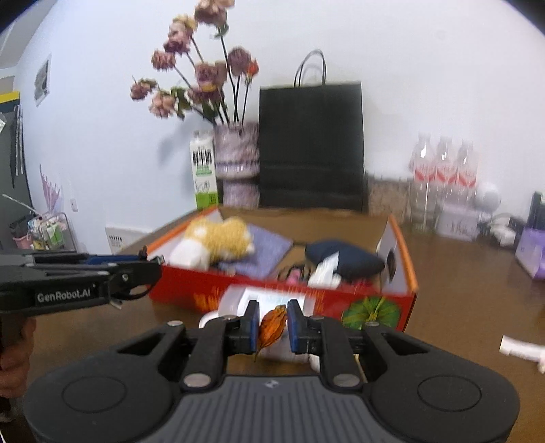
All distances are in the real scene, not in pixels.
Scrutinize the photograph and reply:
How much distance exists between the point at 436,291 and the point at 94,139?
1441 mm

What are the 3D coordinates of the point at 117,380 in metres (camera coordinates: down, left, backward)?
(0.034, 0.039, -0.048)

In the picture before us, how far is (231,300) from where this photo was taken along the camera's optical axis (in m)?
0.226

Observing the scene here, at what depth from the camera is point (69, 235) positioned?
1.390m

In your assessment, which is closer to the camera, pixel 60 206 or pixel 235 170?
pixel 235 170

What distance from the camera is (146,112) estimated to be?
2.628 ft

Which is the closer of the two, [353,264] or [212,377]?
[212,377]

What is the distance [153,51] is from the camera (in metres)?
0.678

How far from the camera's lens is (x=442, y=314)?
26.9 cm

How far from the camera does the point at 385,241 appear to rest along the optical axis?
39.0 cm

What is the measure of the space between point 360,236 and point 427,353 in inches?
15.27

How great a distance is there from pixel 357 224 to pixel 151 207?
87.5 cm

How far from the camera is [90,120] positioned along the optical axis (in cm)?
92.1

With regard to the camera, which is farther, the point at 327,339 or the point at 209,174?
the point at 209,174

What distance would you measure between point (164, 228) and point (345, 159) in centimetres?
47.7

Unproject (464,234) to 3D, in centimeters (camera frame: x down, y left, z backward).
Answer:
(-2.7, -44.4, -46.3)

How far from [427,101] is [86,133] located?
1479 millimetres

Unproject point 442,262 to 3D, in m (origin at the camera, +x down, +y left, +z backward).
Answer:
(0.029, -0.309, -0.387)

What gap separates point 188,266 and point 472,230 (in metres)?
0.589

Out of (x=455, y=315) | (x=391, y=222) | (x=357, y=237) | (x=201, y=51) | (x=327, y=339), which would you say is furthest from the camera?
(x=201, y=51)

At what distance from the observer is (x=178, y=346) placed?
0.257 feet

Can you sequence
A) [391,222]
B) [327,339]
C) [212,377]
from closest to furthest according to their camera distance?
1. [212,377]
2. [327,339]
3. [391,222]

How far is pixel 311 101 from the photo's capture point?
51.3 centimetres
